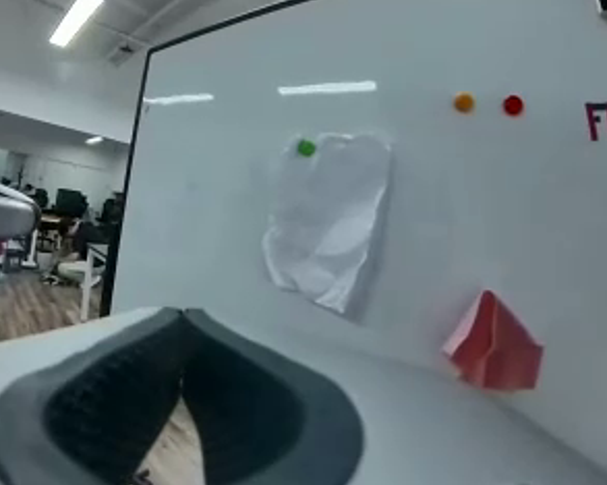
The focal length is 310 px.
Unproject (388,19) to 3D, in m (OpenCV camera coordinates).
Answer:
(0.197, -0.410, 0.534)

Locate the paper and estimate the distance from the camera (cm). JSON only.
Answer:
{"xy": [330, 220], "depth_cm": 58.6}

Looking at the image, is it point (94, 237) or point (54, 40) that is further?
point (94, 237)

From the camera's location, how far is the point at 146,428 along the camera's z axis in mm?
92

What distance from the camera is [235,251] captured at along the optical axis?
66.5cm

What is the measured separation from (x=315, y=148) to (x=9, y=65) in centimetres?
459.5

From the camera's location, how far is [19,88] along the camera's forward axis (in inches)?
102.28

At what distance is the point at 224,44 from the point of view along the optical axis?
2.217ft

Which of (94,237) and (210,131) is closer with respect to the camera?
(210,131)

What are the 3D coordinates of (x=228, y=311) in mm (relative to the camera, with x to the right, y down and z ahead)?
(-150, 151, 668)

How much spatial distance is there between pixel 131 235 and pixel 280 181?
0.483 metres

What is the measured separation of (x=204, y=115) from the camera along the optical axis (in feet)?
2.304

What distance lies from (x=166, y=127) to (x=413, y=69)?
0.619m

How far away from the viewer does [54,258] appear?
346.3cm

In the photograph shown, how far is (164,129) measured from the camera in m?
0.756

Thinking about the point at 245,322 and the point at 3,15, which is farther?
the point at 3,15

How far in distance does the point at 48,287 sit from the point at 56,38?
2.945 m

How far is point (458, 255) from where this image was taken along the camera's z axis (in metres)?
0.515
